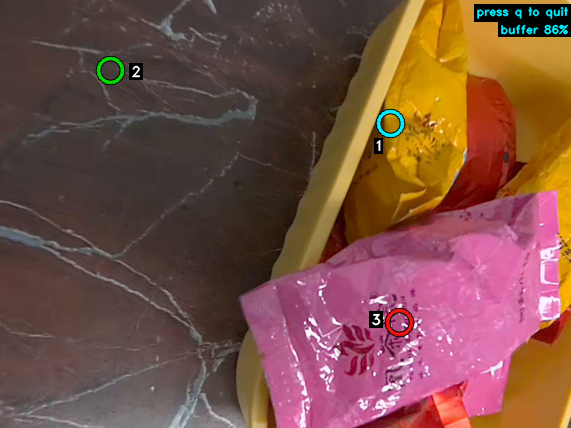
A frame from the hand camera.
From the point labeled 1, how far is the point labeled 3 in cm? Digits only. 7.0
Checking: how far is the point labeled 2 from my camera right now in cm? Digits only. 20.8
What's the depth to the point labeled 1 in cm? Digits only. 17.4
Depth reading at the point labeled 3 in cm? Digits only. 14.3
